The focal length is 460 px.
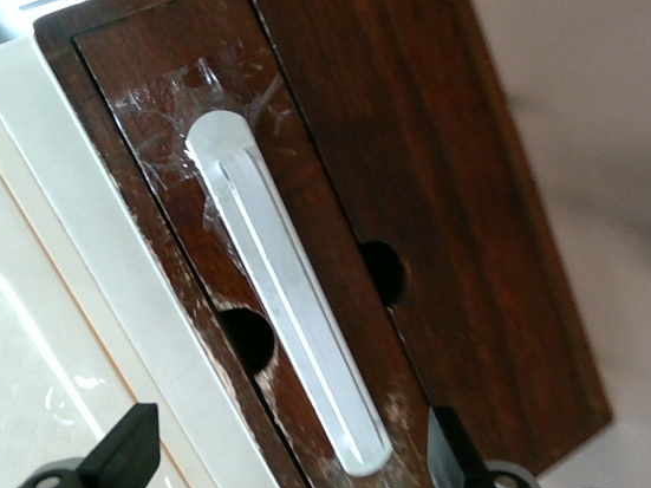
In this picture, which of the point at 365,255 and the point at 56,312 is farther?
the point at 365,255

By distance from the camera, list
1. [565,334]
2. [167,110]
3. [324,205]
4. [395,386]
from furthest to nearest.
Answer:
[565,334] → [395,386] → [324,205] → [167,110]

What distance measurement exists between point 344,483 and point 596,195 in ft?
0.689

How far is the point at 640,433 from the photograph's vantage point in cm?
30.1

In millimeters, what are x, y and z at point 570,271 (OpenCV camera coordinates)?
(155, 17, 289)

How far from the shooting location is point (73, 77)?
0.644ft

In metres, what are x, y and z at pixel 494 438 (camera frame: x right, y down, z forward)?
(0.109, 0.126, 0.296)

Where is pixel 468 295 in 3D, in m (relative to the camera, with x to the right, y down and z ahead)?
(0.085, 0.031, 0.274)

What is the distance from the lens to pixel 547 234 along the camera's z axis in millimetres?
284

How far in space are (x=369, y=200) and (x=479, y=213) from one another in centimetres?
7.0

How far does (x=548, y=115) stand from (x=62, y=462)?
30.5cm

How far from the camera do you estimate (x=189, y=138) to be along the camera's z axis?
210mm

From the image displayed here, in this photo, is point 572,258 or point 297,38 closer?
point 297,38

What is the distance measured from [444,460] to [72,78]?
206 millimetres

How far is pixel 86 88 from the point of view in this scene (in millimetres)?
198

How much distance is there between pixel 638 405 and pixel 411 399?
0.492 ft

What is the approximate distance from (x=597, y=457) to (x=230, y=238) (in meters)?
0.346

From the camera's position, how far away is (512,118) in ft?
0.867

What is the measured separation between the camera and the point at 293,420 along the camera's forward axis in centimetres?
24.6

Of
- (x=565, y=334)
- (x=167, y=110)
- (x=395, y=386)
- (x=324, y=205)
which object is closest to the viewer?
(x=167, y=110)

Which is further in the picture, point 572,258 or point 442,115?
point 572,258

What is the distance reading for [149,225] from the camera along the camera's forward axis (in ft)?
0.701

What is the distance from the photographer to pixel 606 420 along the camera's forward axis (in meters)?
0.322
